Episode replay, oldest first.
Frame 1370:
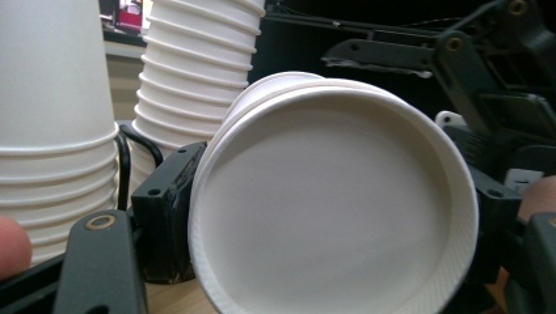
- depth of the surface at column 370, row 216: 3.0 in.
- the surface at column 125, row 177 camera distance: 7.6 in.
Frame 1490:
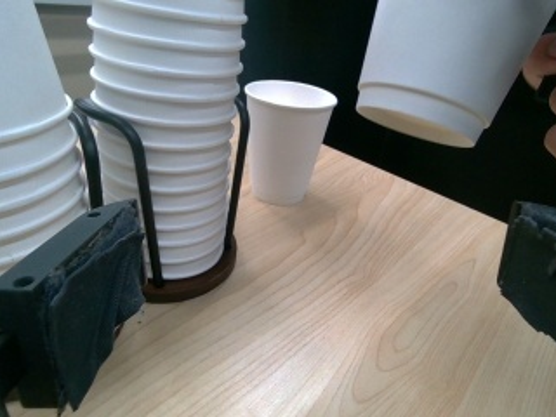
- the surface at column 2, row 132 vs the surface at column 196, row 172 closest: The surface at column 2, row 132.
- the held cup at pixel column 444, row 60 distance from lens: 5.8 in.
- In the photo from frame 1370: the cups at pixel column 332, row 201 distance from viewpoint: 3.0 in.
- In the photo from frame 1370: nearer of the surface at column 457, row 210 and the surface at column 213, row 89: The surface at column 457, row 210.
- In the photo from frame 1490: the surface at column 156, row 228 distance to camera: 9.5 in.
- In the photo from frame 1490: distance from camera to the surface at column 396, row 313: 11.1 in.
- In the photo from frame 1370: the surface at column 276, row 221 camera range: 3.0 in.
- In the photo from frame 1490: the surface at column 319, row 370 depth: 9.2 in.
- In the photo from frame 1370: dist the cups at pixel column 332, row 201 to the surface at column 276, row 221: 0.6 in.
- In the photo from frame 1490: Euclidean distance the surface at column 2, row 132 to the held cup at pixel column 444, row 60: 6.8 in.
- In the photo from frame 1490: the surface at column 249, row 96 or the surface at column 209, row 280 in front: The surface at column 209, row 280.
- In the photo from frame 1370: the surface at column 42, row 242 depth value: 6.3 in.
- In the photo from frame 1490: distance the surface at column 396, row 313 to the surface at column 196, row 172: 7.0 in.
